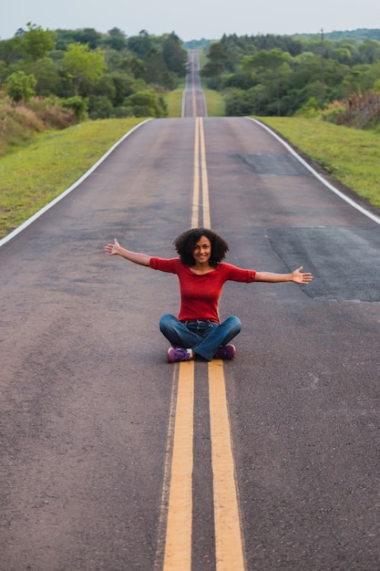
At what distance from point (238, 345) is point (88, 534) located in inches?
170

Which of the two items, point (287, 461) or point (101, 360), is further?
point (101, 360)

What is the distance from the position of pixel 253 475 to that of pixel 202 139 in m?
32.5

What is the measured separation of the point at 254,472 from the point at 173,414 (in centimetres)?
122

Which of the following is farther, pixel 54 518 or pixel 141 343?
pixel 141 343

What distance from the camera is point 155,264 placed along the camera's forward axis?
8.05 m

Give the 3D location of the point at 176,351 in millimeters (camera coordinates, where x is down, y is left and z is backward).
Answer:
(609, 126, -7715)

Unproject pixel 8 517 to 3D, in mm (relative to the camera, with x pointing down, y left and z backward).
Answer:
(1271, 994, -4586)

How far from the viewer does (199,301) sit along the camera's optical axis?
8078 millimetres

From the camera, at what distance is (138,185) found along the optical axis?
23828 millimetres

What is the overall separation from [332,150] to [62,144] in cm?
1171

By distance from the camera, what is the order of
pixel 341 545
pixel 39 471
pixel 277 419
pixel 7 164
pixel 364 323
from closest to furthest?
1. pixel 341 545
2. pixel 39 471
3. pixel 277 419
4. pixel 364 323
5. pixel 7 164

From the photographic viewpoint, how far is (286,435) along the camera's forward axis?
582 cm

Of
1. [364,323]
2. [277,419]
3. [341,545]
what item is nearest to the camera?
[341,545]

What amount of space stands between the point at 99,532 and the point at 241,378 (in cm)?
304

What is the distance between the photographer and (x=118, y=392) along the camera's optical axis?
22.6 ft

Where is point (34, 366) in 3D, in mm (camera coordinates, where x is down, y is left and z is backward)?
(736, 1423, -7637)

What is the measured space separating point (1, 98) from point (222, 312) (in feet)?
135

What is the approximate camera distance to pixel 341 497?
4801 millimetres

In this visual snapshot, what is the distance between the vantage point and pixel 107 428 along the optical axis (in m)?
6.02

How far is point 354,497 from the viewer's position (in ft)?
15.7

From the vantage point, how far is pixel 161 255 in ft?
45.7
